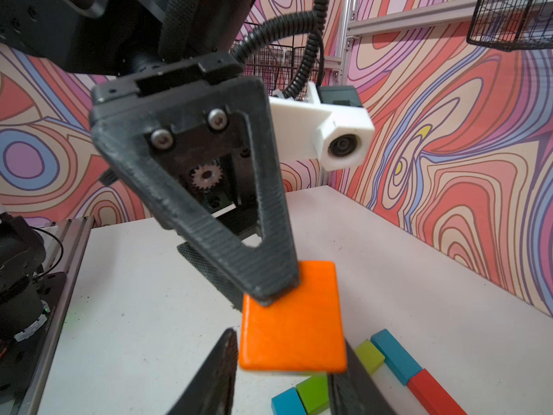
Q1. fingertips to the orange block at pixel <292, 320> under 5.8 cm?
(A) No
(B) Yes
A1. (B) Yes

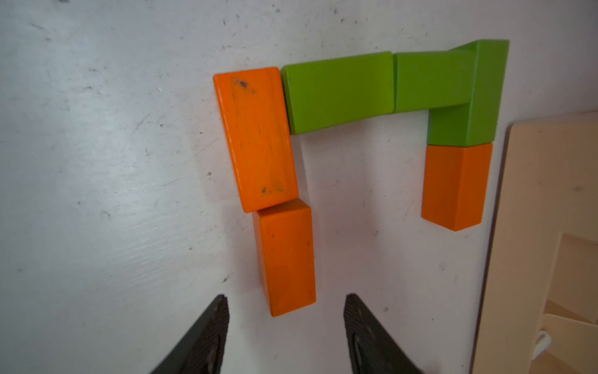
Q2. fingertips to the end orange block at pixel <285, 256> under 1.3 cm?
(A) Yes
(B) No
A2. (B) No

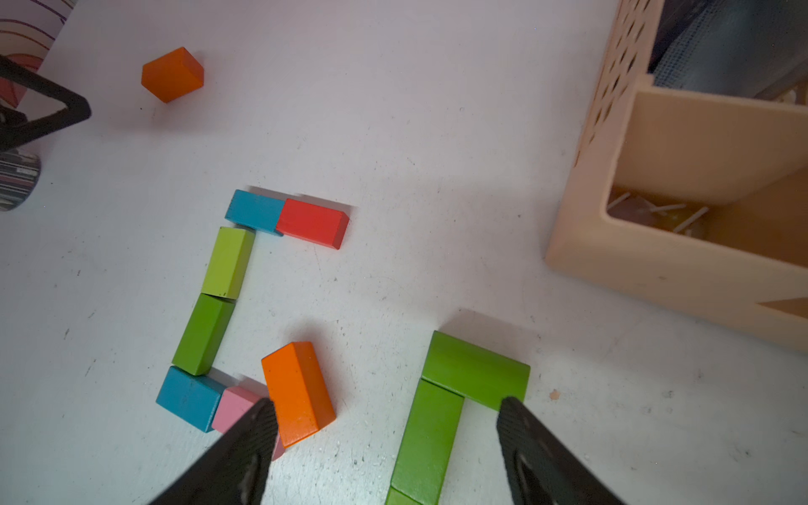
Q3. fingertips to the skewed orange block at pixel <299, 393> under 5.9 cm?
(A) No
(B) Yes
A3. (A) No

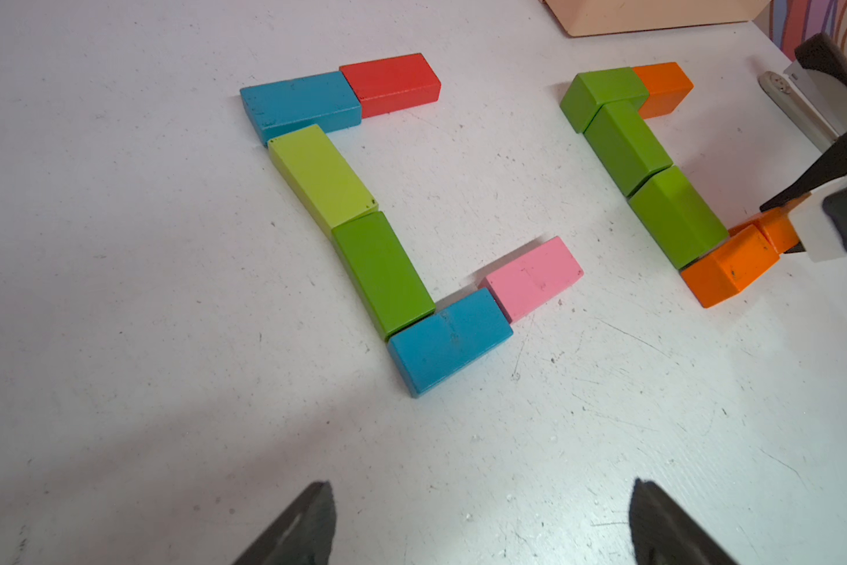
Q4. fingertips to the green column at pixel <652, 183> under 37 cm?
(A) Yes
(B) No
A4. (A) Yes

